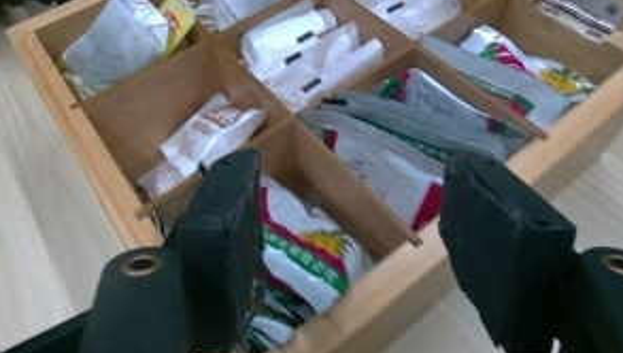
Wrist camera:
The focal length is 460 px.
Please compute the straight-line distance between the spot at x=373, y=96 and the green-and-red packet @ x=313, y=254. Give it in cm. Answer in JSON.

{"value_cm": 7.2}

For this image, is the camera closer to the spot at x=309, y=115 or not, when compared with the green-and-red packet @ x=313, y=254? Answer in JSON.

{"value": false}

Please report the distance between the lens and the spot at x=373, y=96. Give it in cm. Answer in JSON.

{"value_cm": 18.9}

